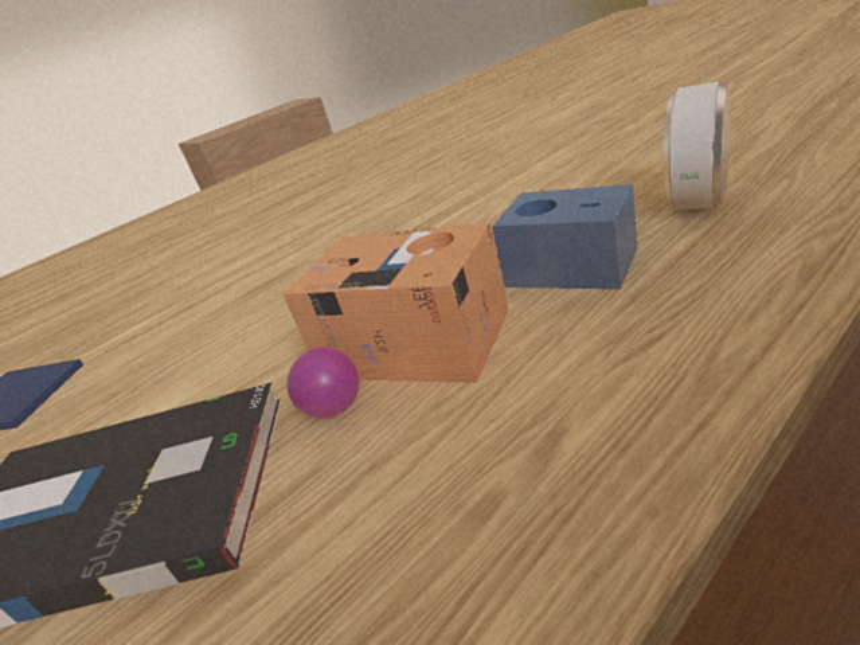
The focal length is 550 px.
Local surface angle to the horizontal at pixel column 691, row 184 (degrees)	75
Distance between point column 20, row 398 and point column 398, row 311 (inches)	12.9
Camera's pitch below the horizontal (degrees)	30
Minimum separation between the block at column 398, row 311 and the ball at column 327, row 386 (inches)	0.3
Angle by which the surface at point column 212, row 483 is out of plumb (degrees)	90
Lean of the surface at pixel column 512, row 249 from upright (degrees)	0
